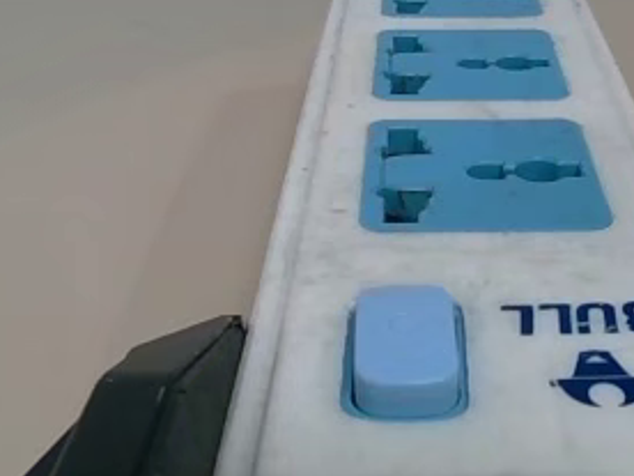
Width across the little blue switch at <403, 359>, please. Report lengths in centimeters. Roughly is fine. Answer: Approximately 1 centimeter
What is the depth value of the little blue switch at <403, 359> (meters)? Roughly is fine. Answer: Approximately 0.09 meters
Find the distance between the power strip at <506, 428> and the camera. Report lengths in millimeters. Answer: Approximately 88 millimeters
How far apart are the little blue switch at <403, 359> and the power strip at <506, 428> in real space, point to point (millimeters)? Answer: Approximately 12 millimeters
